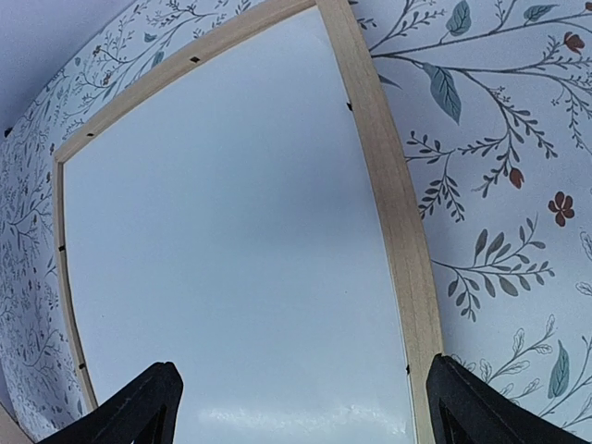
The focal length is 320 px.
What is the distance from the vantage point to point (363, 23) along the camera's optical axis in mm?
172

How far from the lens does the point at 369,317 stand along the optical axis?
6.13 inches

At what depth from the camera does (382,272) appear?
15.5 cm

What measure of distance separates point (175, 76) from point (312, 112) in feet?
0.401

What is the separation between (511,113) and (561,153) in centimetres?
3.6

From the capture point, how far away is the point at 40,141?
1.182 feet

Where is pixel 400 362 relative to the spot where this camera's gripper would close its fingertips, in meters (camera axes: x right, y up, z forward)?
(0.053, -0.022, 0.055)

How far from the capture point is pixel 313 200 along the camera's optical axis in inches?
6.72

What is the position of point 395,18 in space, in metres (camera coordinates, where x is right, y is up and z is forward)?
(0.061, 0.126, 0.164)

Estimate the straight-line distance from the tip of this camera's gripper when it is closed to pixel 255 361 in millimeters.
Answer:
96

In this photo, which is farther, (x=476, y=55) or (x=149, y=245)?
(x=149, y=245)

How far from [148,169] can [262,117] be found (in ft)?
0.333

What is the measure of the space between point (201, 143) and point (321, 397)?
17.7 centimetres

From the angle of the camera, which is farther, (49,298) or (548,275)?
(49,298)

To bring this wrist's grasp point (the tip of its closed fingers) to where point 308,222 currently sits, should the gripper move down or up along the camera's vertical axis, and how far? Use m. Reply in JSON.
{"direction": "up", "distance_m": 0.051}

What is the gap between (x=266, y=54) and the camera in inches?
7.40

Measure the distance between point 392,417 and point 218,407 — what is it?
0.117m

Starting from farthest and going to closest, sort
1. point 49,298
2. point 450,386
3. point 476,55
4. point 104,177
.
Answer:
point 49,298, point 104,177, point 476,55, point 450,386

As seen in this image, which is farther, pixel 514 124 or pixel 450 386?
pixel 514 124

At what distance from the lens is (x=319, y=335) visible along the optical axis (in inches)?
6.51

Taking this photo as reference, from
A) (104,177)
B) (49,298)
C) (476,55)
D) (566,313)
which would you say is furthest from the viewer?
(49,298)

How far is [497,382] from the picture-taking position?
133mm

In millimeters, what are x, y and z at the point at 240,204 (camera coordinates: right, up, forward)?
(-35, 9, 188)

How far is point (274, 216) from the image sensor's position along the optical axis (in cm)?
17.9

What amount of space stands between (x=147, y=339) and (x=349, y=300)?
16.1cm

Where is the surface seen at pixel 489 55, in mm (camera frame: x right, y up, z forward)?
(111, 95, 141)

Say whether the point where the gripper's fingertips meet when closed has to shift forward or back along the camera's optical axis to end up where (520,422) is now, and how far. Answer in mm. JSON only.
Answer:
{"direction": "back", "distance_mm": 44}
